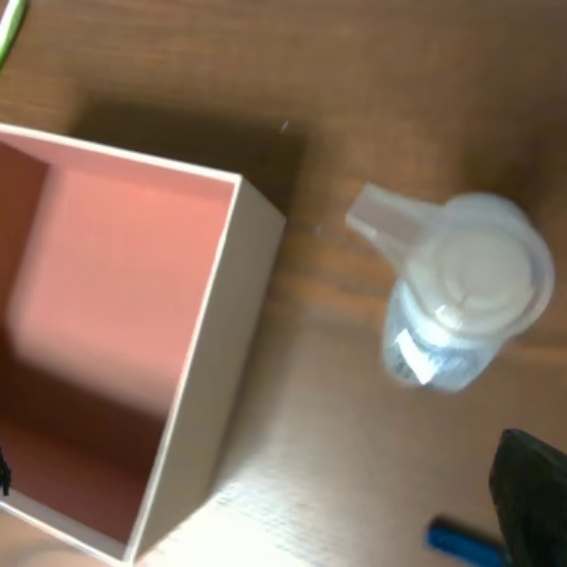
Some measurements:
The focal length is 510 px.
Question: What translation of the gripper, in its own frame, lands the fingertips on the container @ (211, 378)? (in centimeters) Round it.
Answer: 2 centimeters to the left / 9 centimeters down / 15 centimeters forward

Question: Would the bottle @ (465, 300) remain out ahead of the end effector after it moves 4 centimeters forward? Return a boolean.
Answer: true

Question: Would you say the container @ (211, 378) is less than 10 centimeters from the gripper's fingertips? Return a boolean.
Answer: false

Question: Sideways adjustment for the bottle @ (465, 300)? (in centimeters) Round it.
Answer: 7 centimeters to the right

